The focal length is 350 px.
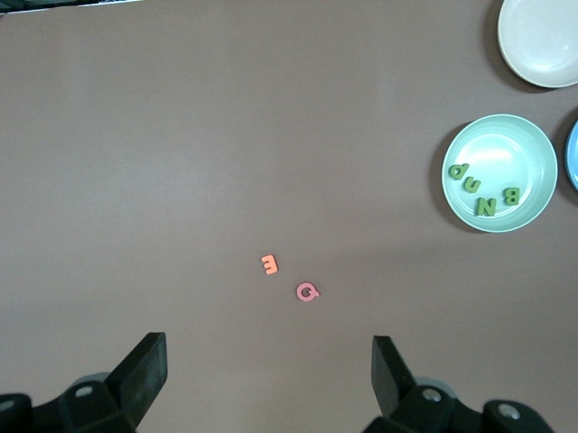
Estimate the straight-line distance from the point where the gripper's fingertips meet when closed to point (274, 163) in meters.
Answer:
0.466

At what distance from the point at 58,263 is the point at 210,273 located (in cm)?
26.8

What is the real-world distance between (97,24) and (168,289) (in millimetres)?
461

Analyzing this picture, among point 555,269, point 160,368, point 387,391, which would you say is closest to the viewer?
point 387,391

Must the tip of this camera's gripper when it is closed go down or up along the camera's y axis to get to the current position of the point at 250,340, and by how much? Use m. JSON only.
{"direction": "down", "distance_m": 0.154}

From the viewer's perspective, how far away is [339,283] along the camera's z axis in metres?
0.622

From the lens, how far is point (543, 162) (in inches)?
23.40

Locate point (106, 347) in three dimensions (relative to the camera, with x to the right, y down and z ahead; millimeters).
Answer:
(-334, 229, 624)

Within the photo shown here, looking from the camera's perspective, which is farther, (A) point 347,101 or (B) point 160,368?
(A) point 347,101

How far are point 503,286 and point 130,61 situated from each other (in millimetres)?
760

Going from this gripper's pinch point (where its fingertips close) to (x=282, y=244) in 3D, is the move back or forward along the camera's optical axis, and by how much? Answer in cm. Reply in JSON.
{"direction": "forward", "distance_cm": 45.0}

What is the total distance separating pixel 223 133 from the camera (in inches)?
23.44

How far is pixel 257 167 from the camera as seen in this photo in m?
0.601

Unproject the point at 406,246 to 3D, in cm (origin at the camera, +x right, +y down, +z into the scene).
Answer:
(20.3, 4.7, 61.9)

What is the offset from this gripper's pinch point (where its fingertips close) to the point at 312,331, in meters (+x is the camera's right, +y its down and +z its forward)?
(0.047, 0.138, 0.464)

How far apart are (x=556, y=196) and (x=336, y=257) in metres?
0.407

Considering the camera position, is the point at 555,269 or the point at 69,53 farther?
the point at 555,269

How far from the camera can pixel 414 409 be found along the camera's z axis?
9.9 centimetres

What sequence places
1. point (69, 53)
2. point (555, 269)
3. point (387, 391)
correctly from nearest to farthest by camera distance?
point (387, 391) → point (69, 53) → point (555, 269)

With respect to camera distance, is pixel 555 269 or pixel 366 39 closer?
pixel 366 39

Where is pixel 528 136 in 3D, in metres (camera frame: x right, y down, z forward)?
(0.403, -0.143, 0.591)

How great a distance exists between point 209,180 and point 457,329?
1.702 ft

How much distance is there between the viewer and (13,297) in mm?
612

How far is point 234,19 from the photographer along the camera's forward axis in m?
0.580

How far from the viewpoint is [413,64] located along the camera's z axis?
59.2 centimetres

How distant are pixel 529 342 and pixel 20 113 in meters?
0.985

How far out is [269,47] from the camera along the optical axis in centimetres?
58.5
